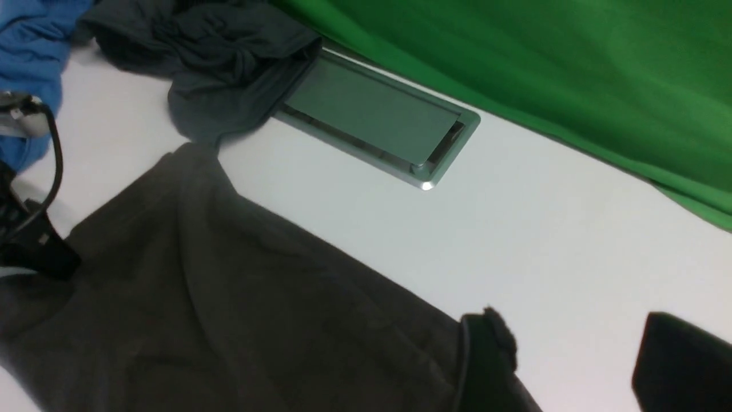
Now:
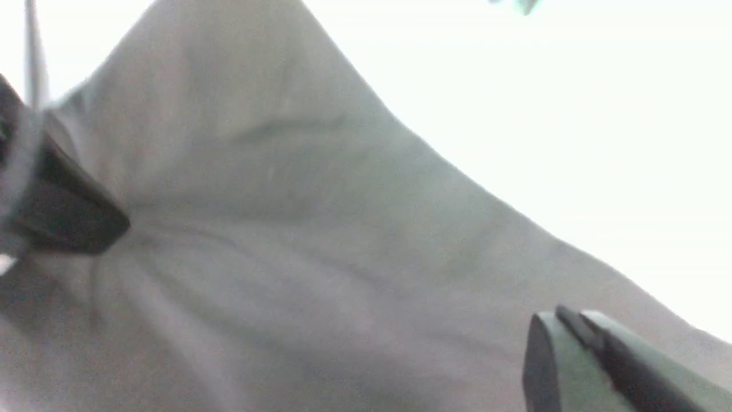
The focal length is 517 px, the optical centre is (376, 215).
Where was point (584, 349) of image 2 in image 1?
on the gripper
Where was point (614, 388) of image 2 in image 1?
on the gripper
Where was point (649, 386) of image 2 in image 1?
on the gripper
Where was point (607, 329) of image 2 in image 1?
on the gripper
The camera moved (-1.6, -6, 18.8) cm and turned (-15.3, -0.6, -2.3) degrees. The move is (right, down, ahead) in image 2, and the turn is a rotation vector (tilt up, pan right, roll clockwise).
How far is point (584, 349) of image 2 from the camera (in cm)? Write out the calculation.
In image 1: it moves with the camera, so can't triangulate
Depth ≈ 9.5 cm
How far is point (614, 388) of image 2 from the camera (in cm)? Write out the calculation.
In image 1: it moves with the camera, so can't triangulate
Depth ≈ 8.9 cm
